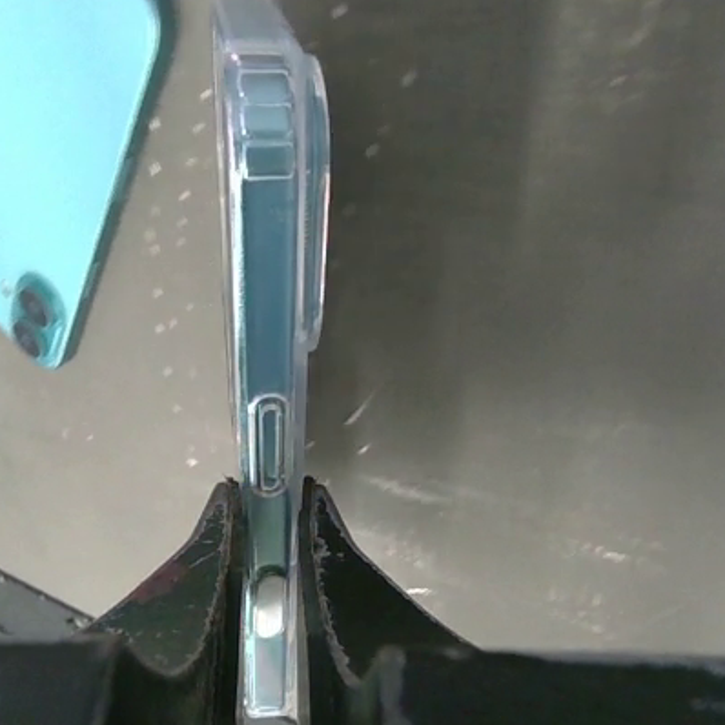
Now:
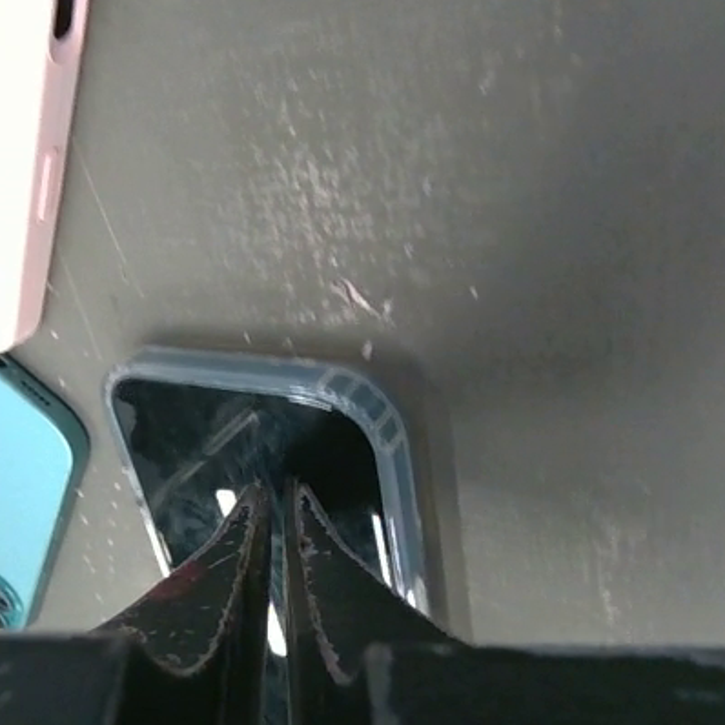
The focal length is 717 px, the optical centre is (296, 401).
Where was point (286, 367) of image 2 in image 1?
out of view
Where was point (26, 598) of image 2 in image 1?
[70, 307]
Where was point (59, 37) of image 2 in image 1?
out of view
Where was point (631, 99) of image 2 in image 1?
out of view
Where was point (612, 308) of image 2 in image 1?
out of view
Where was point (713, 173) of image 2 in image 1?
out of view
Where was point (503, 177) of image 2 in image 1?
out of view
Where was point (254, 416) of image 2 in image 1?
out of view
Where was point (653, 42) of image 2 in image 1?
out of view
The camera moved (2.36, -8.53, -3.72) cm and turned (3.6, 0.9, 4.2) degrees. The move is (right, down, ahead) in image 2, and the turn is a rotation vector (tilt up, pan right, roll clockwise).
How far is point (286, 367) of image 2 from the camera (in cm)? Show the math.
Same point in image 1: out of view, so can't triangulate
Depth ≈ 14.2 cm
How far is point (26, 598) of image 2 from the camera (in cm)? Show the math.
Same point in image 1: (70, 307)
Lens distortion: small
Without the rotation = (70, 307) rotated by (-3.6, -0.9, -4.2) degrees = (54, 369)
Parallax in y = 369 − 598 = -229 px
Pixels from centre = 369 − 401 = -32 px
Depth = (focal length × move down − pixels from centre × move ahead) ÷ parallax = (717 × (-8.53) − (-32) × (-3.72)) ÷ (-229) = (-6116.01 − 119.04) ÷ (-229) = -6235.05 ÷ (-229) = 27.2 cm
